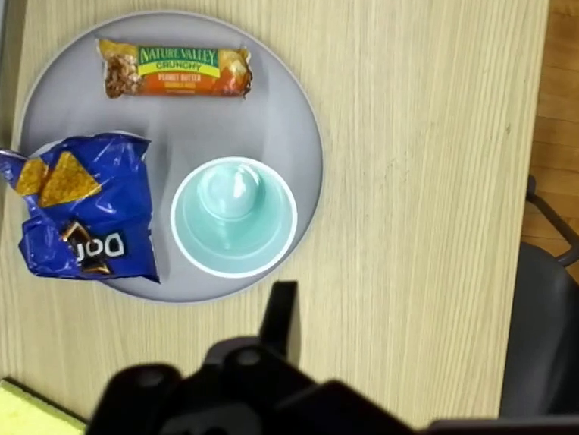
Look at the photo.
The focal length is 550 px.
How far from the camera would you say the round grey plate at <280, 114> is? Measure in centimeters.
51.3 centimeters.
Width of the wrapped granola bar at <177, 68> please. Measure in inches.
1.6 inches.
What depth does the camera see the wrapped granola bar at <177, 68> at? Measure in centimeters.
46.4 centimeters.
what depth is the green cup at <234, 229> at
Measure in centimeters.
51.6 centimeters.
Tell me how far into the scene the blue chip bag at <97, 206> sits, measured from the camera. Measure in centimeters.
46.0 centimeters.
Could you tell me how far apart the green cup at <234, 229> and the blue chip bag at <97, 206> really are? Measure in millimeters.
119 millimeters.
